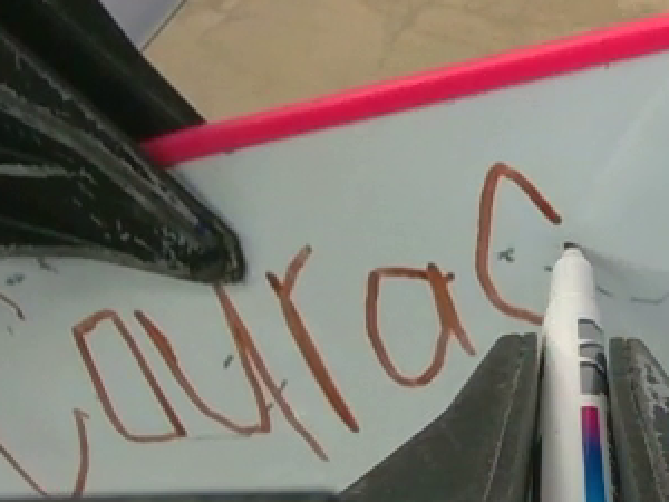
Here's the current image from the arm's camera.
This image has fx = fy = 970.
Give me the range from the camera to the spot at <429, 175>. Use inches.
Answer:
Somewhere near 7.5in.
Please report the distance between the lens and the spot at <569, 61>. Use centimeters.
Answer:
16.9cm from the camera.
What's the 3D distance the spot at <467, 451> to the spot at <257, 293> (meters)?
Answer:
About 0.129m.
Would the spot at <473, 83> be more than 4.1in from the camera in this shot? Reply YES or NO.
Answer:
YES.
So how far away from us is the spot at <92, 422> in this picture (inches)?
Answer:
The camera is 10.3in from the spot at <92, 422>.
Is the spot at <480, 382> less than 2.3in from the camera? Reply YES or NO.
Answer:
NO.
